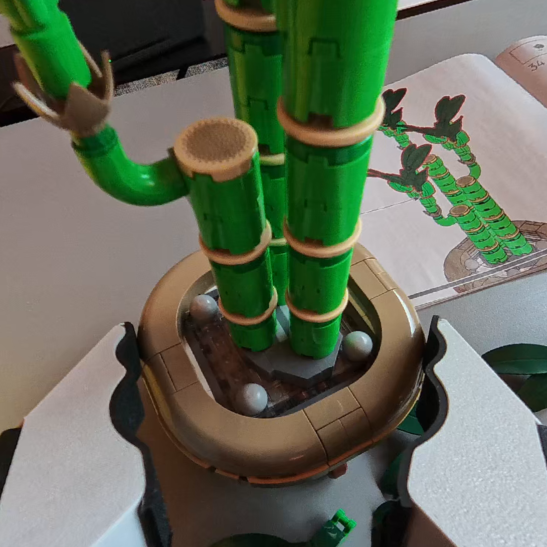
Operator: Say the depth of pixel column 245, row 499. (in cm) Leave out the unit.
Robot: 14.7
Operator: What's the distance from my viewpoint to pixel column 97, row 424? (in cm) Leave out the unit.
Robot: 8.3
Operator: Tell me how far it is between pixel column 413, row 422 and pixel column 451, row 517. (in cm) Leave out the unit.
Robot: 9.9
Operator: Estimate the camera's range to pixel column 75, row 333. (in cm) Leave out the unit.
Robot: 20.4
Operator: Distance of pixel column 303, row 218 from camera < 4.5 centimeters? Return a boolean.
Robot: false
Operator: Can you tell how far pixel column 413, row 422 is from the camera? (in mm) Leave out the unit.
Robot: 153
